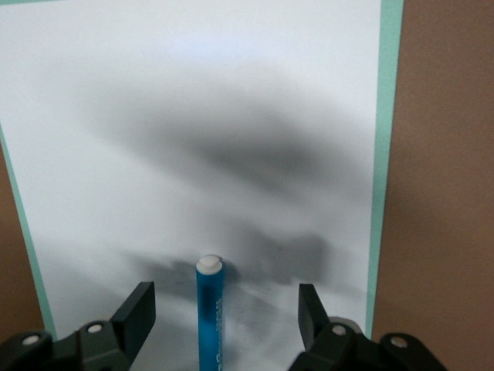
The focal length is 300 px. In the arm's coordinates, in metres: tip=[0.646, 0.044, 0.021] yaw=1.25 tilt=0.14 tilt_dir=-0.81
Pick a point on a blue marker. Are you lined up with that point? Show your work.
Blue marker: pixel (208, 268)
Going straight down, the gripper lands at: (233, 274)
Offset right in the picture ≈ -0.014 m
Offset up in the picture ≈ 0.008 m
Picture right, in the arm's axes = (cos(yaw), sin(yaw)) = (cos(1.25), sin(1.25)) = (0.315, 0.949)
Picture up, in the arm's axes = (-sin(yaw), cos(yaw)) = (-0.949, 0.315)
Move = offset right × picture right + offset up × picture up = -0.014 × (0.315, 0.949) + 0.008 × (-0.949, 0.315) = (-0.012, -0.011) m
New position = tip + move = (0.646, 0.044) + (-0.012, -0.011) = (0.634, 0.033) m
Distance to move = √((-0.012)² + (-0.011)²) = 0.016 m
Lined up (within 0.02 m)? 0.016 < 0.02, so yes
